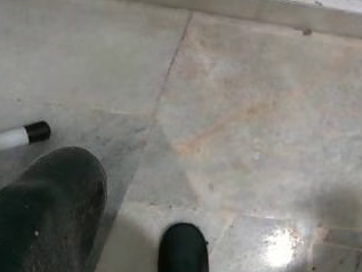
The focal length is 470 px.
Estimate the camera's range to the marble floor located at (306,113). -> The distance between the lens and the marble floor located at (306,113) is 0.682m.
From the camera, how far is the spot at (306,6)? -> The camera's distance to the spot at (306,6) comes out to 0.627m.
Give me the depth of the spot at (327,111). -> The spot at (327,111) has a depth from the camera of 0.683m.
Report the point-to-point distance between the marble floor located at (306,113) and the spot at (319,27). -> Measured in 3D, the distance from the marble floor located at (306,113) to the spot at (319,27) is 0.131m.
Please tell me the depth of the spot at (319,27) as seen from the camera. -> The estimated depth of the spot at (319,27) from the camera is 0.682m.
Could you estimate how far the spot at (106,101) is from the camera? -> The spot at (106,101) has a depth from the camera of 0.685m.
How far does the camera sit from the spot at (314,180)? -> The photo places the spot at (314,180) at a depth of 0.668m.
